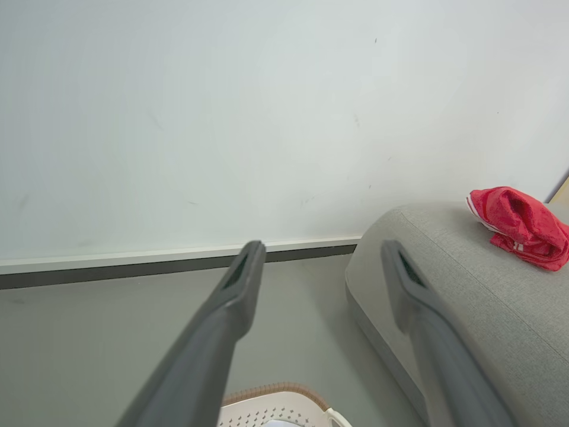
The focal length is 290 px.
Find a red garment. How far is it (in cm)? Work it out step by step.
Pixel: (522, 228)
Endpoints: (507, 251), (534, 198)
Apparent size = √((534 - 507)² + (251 - 198)²) = 59 px
Actual size ≈ 9.8 cm
Depth = focal length × actual size / apparent size = 290 × 9.8 / 59 = 48.2 cm
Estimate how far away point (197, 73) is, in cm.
49.4
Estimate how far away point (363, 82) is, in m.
0.644
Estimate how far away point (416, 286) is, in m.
0.082
